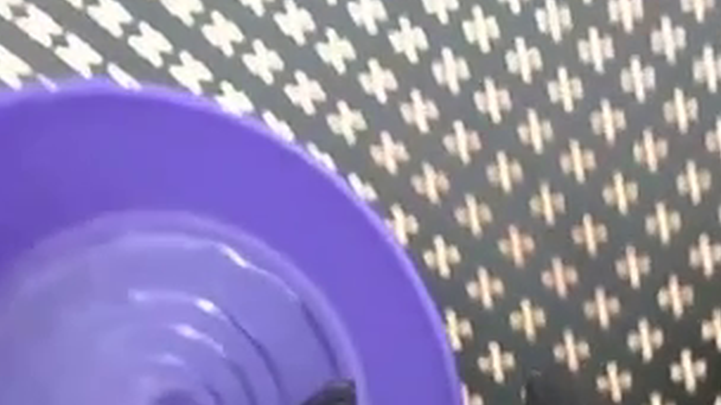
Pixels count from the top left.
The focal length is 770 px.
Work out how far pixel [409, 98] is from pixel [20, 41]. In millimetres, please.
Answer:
90 millimetres
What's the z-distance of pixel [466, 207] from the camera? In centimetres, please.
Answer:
18.5 centimetres
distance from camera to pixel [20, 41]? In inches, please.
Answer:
7.0 inches
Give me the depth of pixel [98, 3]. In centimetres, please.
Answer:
17.9 centimetres
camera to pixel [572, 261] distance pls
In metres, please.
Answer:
0.180 metres
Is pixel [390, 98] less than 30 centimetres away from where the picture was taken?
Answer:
yes
